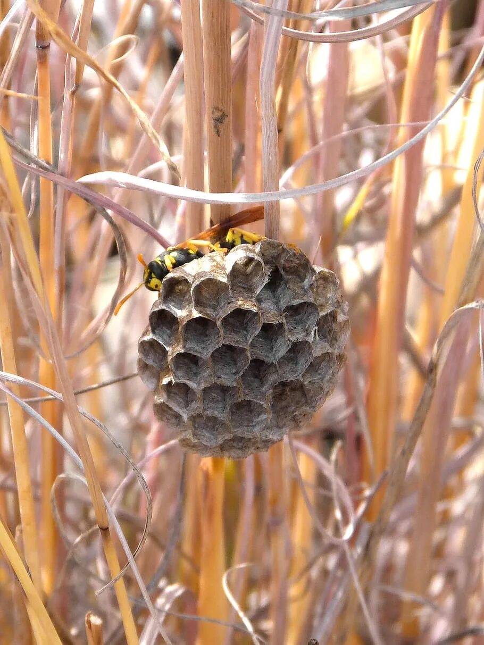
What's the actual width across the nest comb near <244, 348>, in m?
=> Looks like 0.03 m.
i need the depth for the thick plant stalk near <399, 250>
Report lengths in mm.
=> Somewhere near 173 mm.
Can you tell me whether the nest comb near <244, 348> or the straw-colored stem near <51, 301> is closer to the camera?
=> That would be the nest comb.
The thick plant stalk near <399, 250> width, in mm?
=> About 4 mm across.
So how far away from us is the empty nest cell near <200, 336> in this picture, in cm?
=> Looks like 13 cm.
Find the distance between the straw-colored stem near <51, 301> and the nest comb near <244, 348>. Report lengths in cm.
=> About 4 cm.
